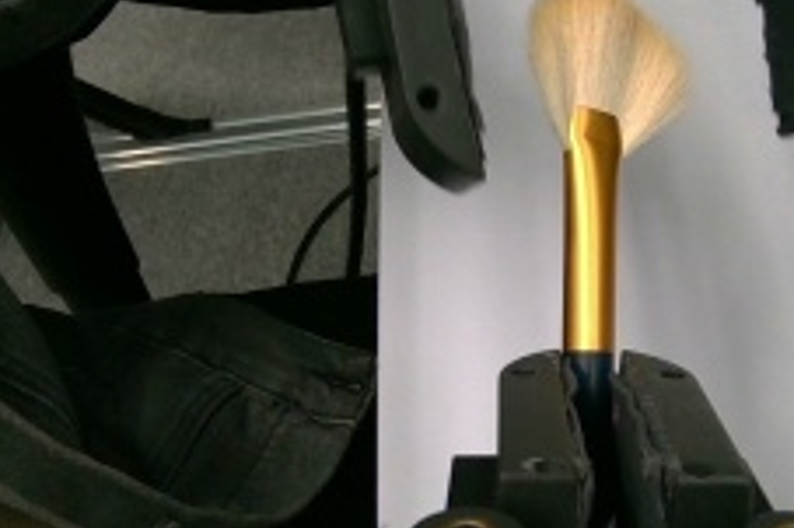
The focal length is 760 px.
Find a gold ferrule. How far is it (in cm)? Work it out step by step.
Pixel: (592, 155)
Endpoints: (592, 110), (592, 351)
Apparent size = 351 - 110 = 241 px
Actual size: about 2.9 cm
Depth = focal length * actual size / apparent size = 760 * 2.9 / 241 = 9.1 cm
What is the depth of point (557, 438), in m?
0.078
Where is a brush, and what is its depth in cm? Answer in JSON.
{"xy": [603, 57], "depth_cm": 9.4}
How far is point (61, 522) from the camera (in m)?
0.262
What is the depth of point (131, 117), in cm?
124.3
